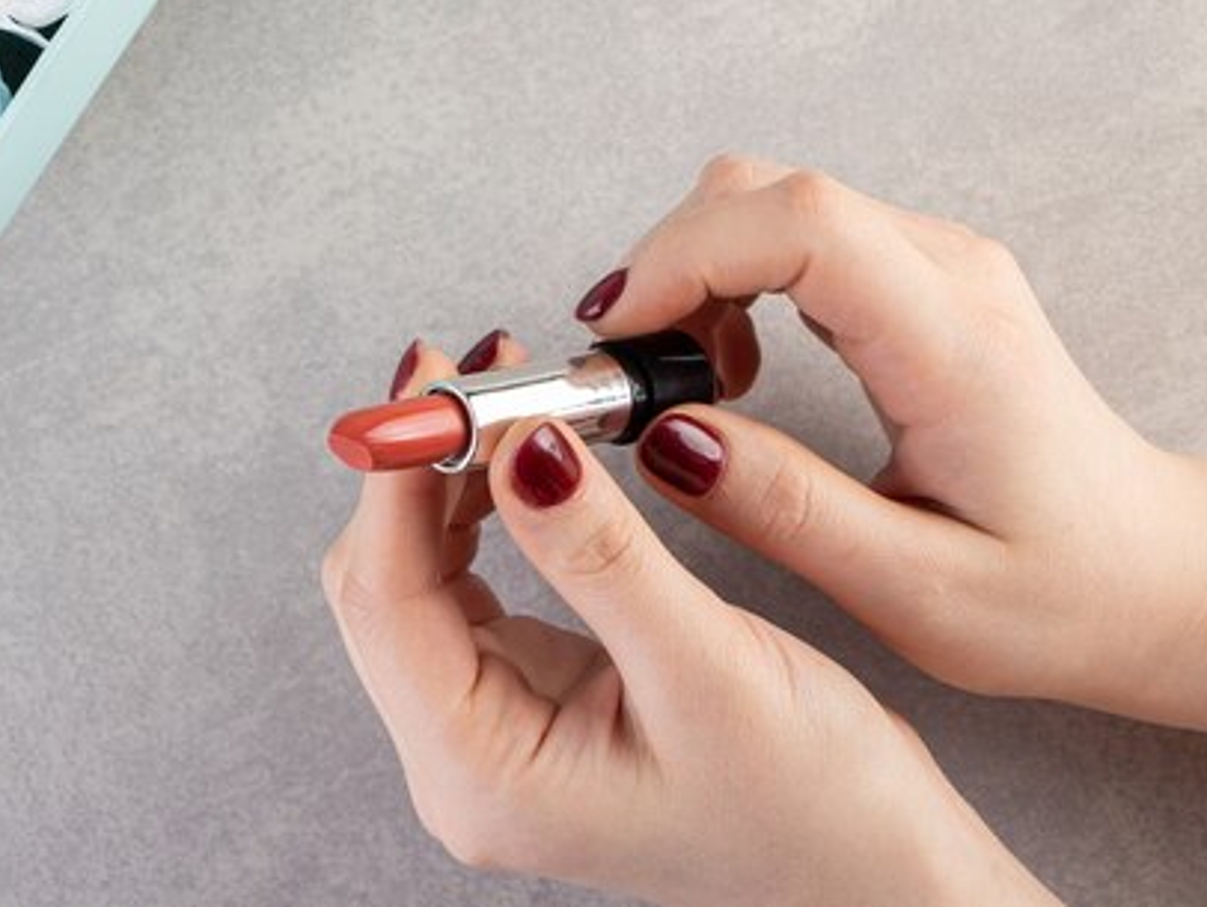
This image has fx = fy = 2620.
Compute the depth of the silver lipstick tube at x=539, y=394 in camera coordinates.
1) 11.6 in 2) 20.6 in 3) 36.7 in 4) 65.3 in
2
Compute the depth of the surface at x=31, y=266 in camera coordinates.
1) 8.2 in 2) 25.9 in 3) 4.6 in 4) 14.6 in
2
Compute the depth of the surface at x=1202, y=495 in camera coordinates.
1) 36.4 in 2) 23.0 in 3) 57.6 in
2
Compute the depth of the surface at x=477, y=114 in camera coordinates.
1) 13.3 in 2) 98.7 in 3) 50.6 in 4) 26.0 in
4
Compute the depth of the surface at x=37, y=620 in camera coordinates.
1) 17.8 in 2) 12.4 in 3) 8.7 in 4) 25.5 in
4
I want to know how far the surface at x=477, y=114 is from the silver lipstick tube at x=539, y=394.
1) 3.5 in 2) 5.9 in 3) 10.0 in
2
